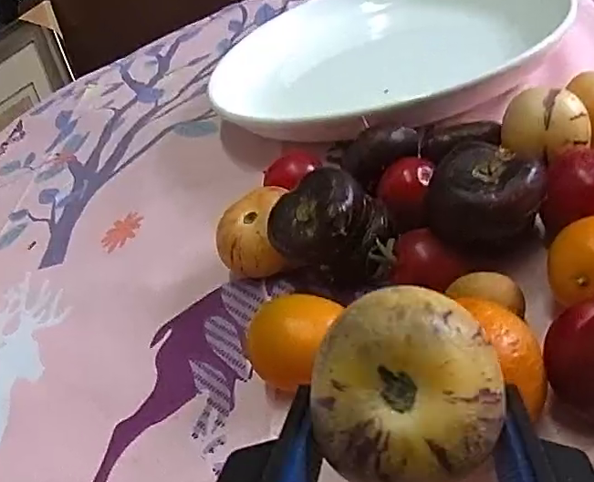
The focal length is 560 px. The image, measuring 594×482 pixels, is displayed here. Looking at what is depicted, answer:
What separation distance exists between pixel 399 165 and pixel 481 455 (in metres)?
0.16

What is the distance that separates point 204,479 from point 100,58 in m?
1.22

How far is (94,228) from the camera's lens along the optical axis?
1.198 feet

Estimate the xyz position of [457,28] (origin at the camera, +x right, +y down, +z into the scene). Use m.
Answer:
(0.115, -0.161, 0.388)

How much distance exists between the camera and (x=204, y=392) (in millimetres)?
225

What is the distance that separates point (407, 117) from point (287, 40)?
0.674ft

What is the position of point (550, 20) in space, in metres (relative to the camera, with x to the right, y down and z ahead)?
(0.161, -0.149, 0.322)

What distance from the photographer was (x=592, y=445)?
14.2 centimetres

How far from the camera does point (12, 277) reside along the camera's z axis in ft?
1.19

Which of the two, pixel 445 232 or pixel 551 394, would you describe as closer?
pixel 551 394

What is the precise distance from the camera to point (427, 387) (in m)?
0.09

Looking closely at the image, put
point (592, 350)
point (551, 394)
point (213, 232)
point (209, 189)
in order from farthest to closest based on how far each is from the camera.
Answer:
point (209, 189), point (213, 232), point (551, 394), point (592, 350)

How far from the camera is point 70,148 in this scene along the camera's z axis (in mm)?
512

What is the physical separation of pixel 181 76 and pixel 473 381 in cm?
51.2

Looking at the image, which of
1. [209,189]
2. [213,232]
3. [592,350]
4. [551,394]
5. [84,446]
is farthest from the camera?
[209,189]

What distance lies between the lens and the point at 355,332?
100 mm

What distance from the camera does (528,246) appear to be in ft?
0.70

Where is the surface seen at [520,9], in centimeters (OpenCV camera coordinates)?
(15.7, -17.3, 36.4)

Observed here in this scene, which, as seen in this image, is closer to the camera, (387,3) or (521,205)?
(521,205)

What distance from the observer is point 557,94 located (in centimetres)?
21.1

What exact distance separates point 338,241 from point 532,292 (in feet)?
0.25

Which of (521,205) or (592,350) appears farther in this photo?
(521,205)

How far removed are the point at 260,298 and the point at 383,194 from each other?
0.07 metres
